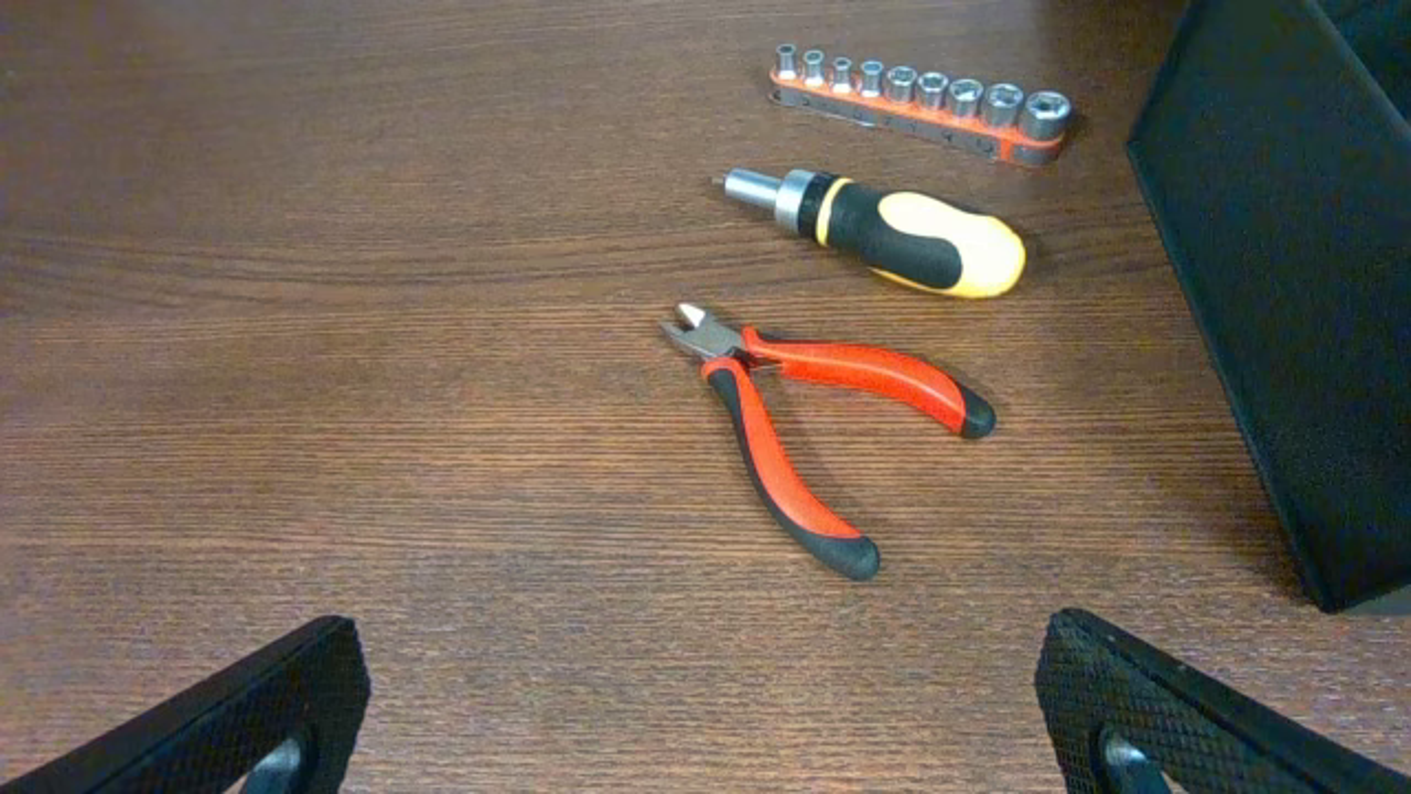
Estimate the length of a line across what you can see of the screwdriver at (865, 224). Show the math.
Real size ≈ 11.4 cm
Edge pixels: (720, 179), (1018, 273)
Apparent size = sqrt((1018 - 720)^2 + (273 - 179)^2) = 312 px
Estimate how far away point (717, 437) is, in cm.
22.8
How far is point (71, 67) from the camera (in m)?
0.40
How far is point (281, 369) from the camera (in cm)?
26.5
